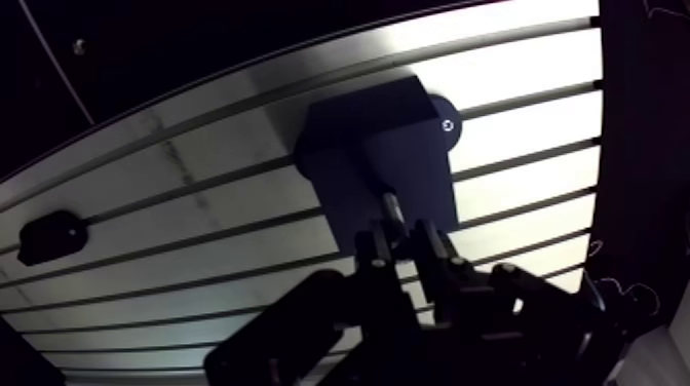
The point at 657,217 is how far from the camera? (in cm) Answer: About 153.6 cm.
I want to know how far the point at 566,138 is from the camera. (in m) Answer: It's 0.267 m away.
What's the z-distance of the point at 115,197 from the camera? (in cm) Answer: I'd estimate 30.5 cm.
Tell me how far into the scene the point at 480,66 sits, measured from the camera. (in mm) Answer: Maybe 240 mm.
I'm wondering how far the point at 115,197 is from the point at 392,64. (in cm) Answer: 25.0 cm or so.
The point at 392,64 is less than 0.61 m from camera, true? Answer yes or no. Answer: Yes
